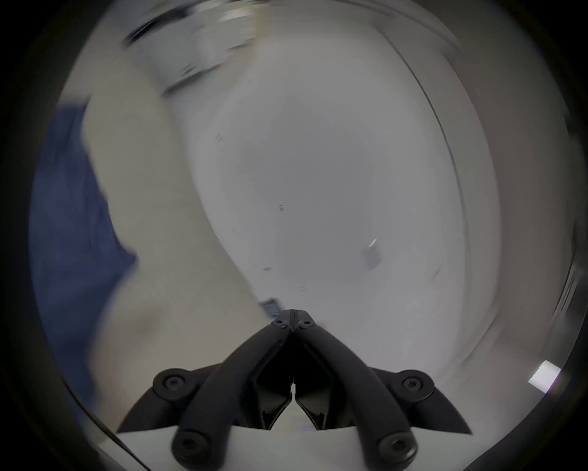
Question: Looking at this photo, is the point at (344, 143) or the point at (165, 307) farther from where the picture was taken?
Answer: The point at (344, 143).

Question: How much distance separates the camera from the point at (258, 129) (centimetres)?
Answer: 104.8 cm.

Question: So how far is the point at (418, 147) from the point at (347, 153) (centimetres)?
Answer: 85.0 cm.

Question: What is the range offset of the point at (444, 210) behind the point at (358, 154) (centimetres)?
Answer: 23.9 cm.

